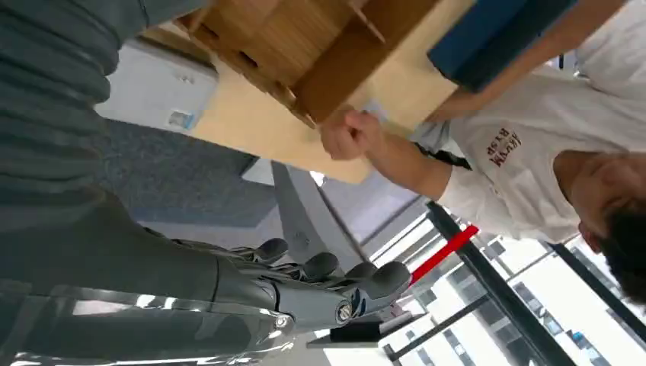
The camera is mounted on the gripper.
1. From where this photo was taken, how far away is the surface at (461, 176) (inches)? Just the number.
31.2
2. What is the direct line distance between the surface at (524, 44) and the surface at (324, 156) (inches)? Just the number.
13.9
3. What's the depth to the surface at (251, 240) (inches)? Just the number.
91.8
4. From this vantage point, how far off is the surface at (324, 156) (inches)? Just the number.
24.5
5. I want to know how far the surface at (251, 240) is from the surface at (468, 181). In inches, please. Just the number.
71.2
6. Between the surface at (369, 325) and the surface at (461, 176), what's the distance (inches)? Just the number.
27.7
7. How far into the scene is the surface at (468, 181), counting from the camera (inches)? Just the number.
31.2
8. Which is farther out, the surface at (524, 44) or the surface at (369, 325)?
surface at (369, 325)
